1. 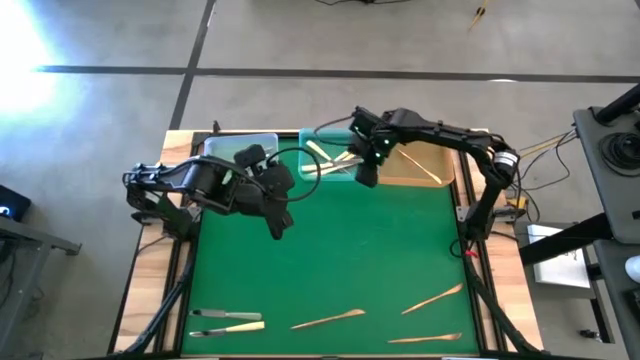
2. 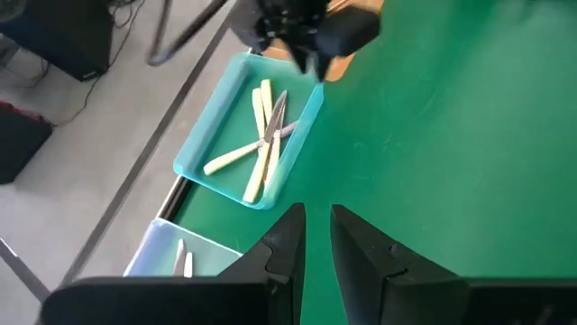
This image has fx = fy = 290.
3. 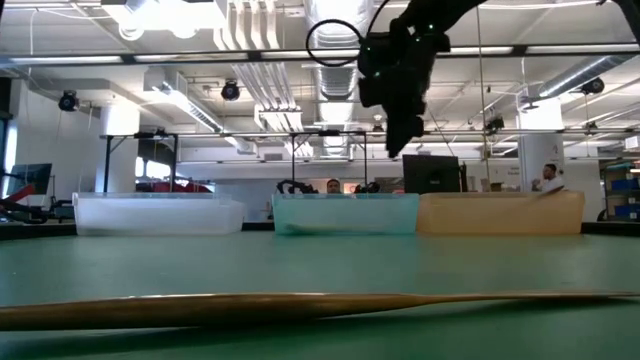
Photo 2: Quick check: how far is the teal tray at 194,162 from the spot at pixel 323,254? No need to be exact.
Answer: 0.28 m
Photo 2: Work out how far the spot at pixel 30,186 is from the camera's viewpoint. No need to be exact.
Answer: 2.00 m
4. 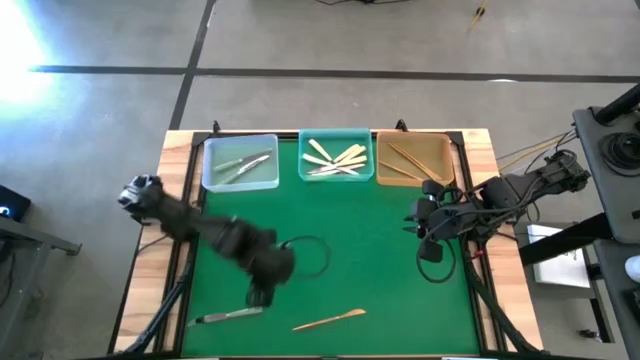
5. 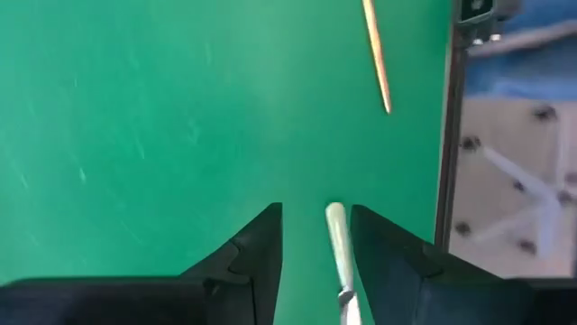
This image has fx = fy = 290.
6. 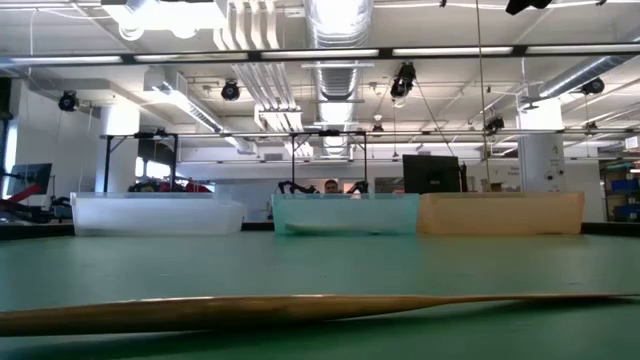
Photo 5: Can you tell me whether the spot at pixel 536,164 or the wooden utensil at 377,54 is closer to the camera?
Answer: The wooden utensil at 377,54
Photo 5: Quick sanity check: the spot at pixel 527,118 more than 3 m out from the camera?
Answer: No
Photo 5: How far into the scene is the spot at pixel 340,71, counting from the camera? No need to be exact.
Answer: 0.29 m
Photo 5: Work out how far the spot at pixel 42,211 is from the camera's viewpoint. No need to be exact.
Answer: 0.27 m
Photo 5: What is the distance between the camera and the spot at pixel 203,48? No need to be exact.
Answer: 0.26 m
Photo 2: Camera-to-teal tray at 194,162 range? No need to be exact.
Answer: 0.54 m
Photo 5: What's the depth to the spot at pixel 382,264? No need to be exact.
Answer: 0.08 m
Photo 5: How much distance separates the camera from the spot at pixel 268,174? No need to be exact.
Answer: 0.30 m
